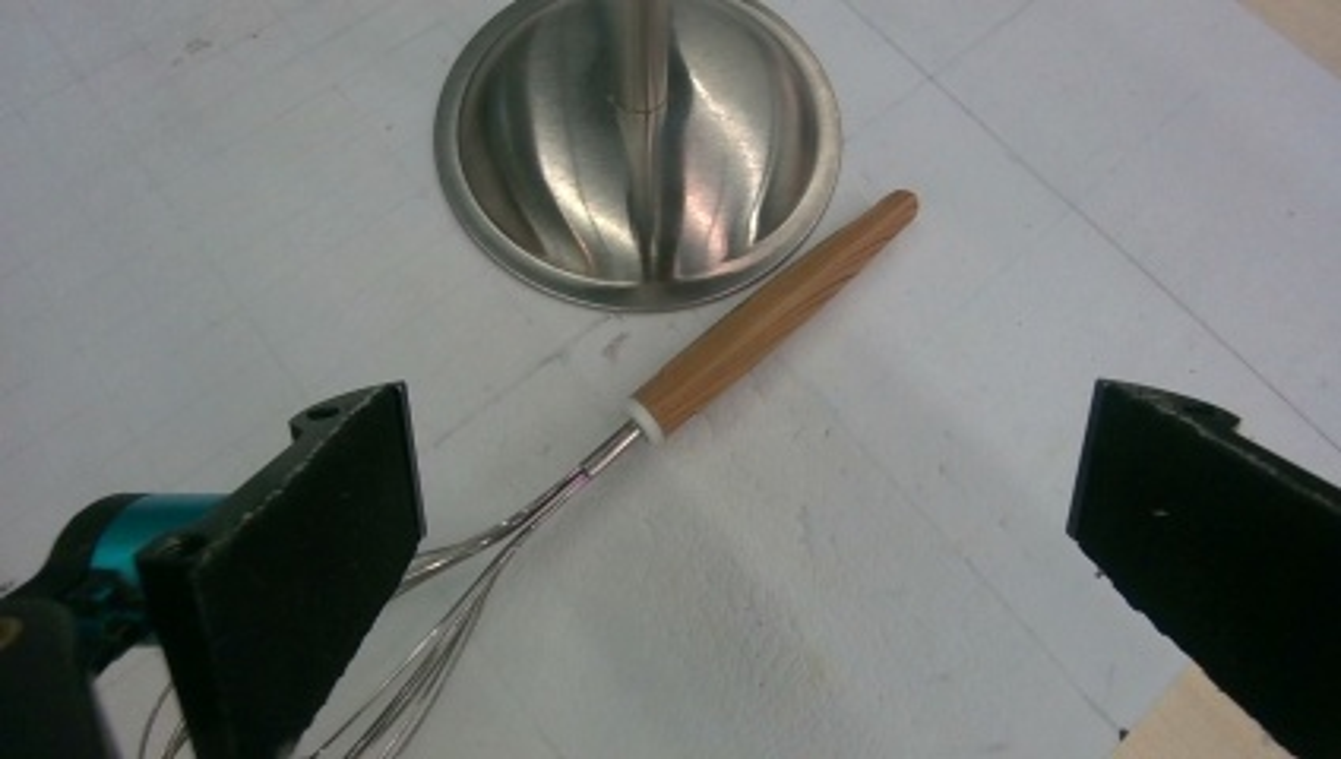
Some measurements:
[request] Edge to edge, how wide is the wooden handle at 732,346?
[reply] Around 1.6 centimetres, I'd say.
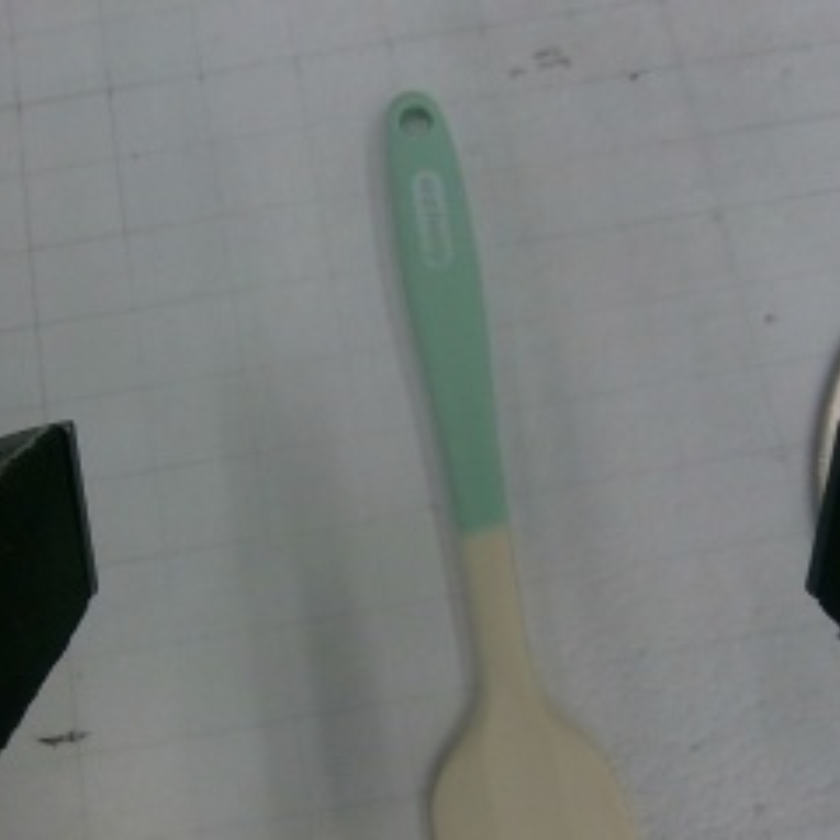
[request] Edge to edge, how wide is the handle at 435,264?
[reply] Around 1.7 centimetres, I'd say.
